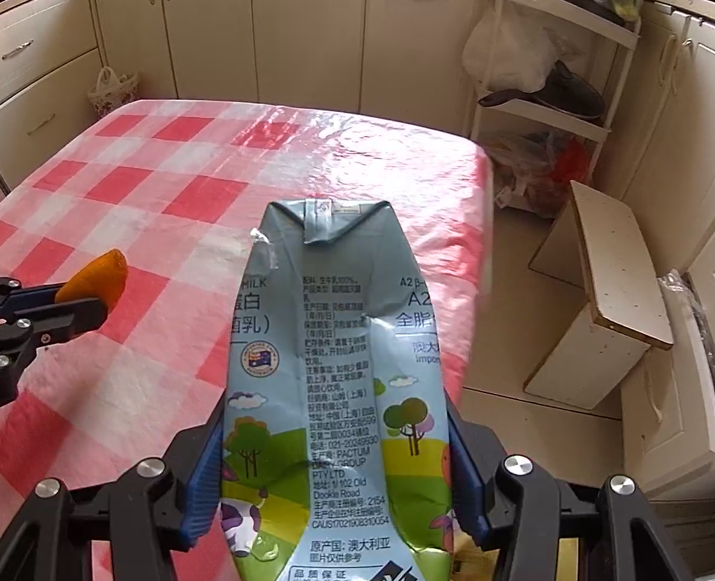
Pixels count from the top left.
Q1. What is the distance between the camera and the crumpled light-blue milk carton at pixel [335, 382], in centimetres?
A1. 8.6

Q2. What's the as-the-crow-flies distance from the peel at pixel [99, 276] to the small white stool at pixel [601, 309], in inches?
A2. 20.1

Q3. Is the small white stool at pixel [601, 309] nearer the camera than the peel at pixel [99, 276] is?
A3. No

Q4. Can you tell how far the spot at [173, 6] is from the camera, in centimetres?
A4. 78.0

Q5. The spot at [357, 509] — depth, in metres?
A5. 0.070

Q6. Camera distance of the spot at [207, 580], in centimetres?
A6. 10.1

